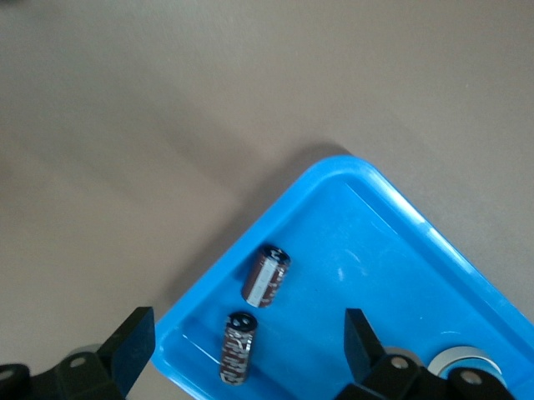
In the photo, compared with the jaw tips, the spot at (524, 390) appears lower.
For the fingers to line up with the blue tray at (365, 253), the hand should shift 95 mm right.
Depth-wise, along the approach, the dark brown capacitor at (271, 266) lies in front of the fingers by 97 mm.
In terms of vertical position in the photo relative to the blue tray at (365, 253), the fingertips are further down.
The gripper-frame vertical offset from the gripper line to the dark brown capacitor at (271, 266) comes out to 3 mm up.
